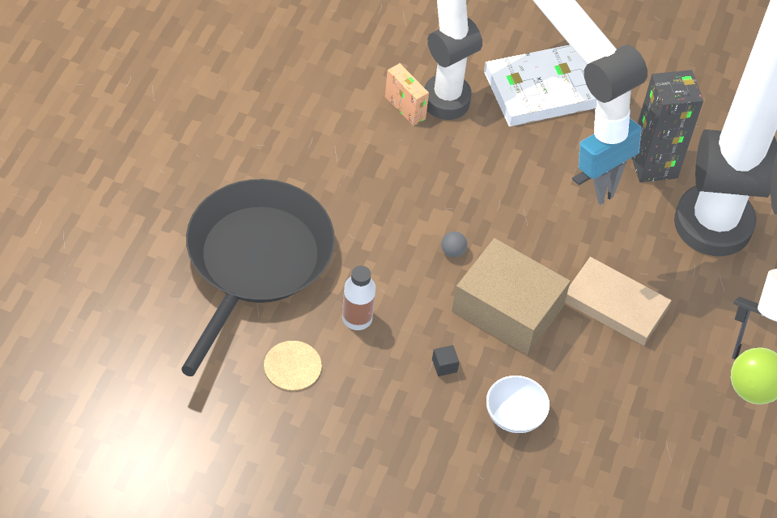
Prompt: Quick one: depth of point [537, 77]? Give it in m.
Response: roughly 3.01 metres

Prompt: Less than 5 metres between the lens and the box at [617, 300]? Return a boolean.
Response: true

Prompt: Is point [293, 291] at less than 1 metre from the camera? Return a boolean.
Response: false

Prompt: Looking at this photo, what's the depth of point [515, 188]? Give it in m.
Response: roughly 2.90 metres

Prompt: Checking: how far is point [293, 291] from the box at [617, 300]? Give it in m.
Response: roughly 0.52 metres

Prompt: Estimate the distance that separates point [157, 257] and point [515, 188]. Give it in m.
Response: roughly 0.62 metres

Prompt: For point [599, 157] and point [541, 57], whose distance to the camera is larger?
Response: point [541, 57]

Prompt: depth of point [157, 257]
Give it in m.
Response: roughly 2.77 metres

